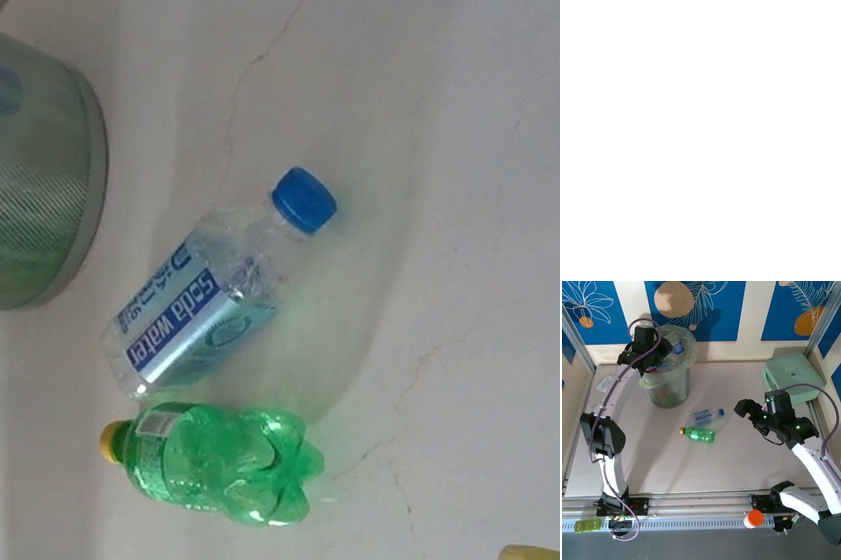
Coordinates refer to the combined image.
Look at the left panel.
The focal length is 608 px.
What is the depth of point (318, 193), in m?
0.305
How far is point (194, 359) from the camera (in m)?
0.354
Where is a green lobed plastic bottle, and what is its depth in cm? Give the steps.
Location: (219, 469)
Endpoints: (211, 511), (218, 407)
Span in pixels = √((218 − 211)² + (511 − 407)²) = 104 px
True span ≈ 5.6 cm
Depth = focal length × true span / span in pixels = 608 × 5.6 / 104 = 32.7 cm
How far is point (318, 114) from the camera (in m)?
0.343
